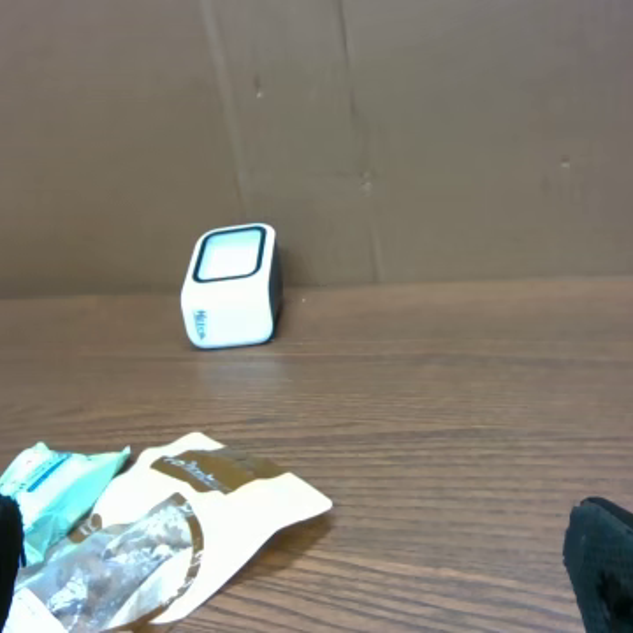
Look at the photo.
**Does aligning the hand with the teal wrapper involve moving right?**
no

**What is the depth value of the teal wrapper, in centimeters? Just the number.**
37.0

